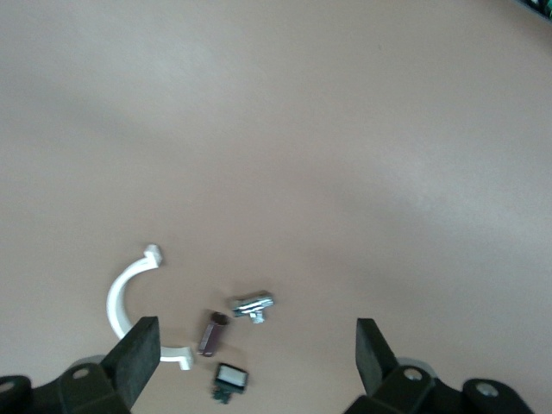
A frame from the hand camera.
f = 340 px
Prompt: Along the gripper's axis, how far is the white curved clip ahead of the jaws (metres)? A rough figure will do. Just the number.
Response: 0.32

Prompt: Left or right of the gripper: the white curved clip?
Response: left

